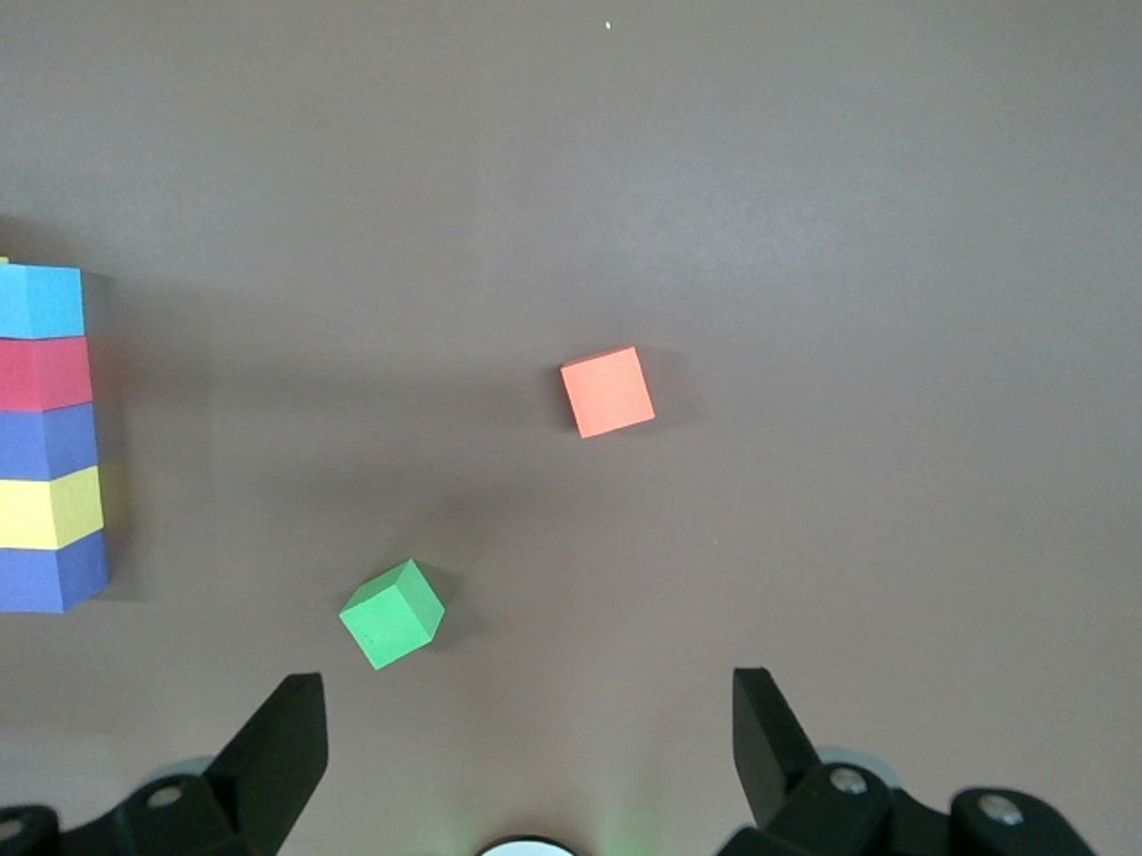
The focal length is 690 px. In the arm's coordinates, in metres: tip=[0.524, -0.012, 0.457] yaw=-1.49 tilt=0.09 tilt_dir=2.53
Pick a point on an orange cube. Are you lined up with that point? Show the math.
Orange cube: at (604, 382)
Spot straight below the gripper: (584, 413)
Gap right in the picture ≈ 0.017 m
Gap up in the picture ≈ 0.026 m
Picture right, in the arm's axes = (cos(yaw), sin(yaw)) = (cos(-1.49), sin(-1.49)) = (0.081, -0.997)
Picture up, in the arm's axes = (-sin(yaw), cos(yaw)) = (0.997, 0.081)
Move = gap right × picture right + gap up × picture up = 0.017 × (0.081, -0.997) + 0.026 × (0.997, 0.081) = (0.027, -0.015) m
New position = tip + move = (0.524, -0.012) + (0.027, -0.015) = (0.551, -0.027) m
Distance to move = √(0.027² + (-0.015)²) = 0.031 m
Lined up (within 0.02 m)? 0.031 ≥ 0.02, so no
